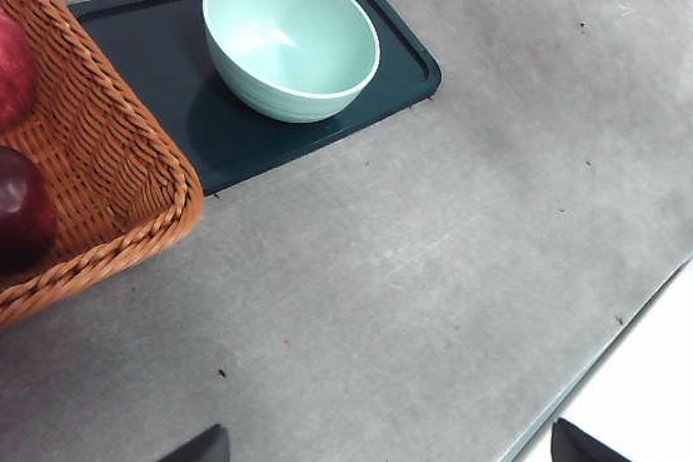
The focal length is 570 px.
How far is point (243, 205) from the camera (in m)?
0.388
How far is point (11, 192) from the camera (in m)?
0.271
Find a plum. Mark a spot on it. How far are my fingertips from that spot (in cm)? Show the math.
Where the fingertips would meet: pixel (396, 437), depth ≈ 12.3 cm
Plum: pixel (14, 207), depth ≈ 27.2 cm
Forward = object depth − fingertip depth = 27.2 − 12.3 = 14.9 cm
Right of the fingertips ≈ -18.1 cm
Down from the fingertips ≈ -7.4 cm
Distance = √(forward² + right² + down²) = √(14.9² + (-18.1)² + (-7.4)²) = 24.6 cm
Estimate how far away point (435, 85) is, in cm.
49.7
